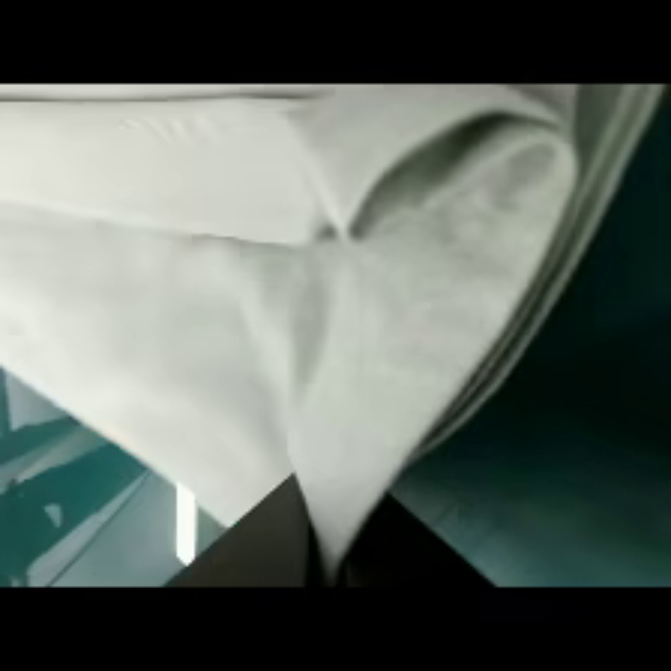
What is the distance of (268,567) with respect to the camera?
0.112m

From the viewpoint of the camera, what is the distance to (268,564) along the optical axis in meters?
0.113
